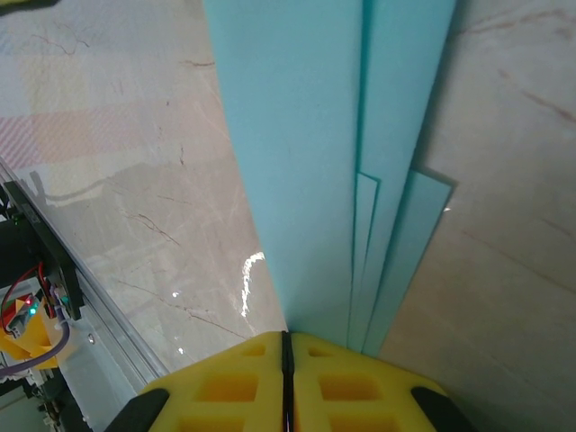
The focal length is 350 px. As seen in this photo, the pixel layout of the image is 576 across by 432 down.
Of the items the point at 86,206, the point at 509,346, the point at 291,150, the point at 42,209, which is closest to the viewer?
the point at 509,346

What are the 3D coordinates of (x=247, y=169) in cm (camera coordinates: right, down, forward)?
(-0.9, -1.1, 8.4)

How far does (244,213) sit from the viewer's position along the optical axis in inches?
3.63

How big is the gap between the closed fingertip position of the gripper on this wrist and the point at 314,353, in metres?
0.02

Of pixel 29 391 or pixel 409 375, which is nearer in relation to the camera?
pixel 409 375

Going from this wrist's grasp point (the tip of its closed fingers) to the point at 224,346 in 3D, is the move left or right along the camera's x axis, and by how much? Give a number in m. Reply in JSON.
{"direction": "left", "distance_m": 0.023}

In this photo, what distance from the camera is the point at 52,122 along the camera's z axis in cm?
20.1

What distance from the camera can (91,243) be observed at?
0.734ft

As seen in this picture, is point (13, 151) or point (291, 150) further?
point (13, 151)

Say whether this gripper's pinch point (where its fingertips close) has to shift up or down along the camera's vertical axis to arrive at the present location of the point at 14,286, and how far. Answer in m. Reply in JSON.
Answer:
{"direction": "down", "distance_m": 0.031}

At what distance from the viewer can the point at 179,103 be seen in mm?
98

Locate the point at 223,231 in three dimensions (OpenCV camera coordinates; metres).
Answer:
(-0.017, 0.004, 0.102)

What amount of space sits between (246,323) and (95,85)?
10.9 cm

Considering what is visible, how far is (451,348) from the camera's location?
0.198ft

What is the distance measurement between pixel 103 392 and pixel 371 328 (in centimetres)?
43.4

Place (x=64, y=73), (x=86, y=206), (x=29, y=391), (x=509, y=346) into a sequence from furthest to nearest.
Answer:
1. (x=29, y=391)
2. (x=86, y=206)
3. (x=64, y=73)
4. (x=509, y=346)

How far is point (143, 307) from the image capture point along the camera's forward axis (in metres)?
0.18

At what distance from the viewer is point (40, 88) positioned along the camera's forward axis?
19.8 centimetres

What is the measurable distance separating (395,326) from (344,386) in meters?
0.02

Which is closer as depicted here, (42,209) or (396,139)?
(396,139)

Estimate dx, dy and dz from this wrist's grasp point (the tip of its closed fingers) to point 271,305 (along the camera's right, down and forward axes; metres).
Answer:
(-0.005, -0.011, 0.004)

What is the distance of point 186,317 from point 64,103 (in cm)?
12.4

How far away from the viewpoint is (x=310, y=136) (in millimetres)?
68

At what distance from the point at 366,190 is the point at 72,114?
165mm

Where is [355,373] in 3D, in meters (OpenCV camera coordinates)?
(0.014, 0.031, 0.069)

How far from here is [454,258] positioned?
2.16 inches

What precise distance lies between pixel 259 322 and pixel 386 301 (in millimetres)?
47
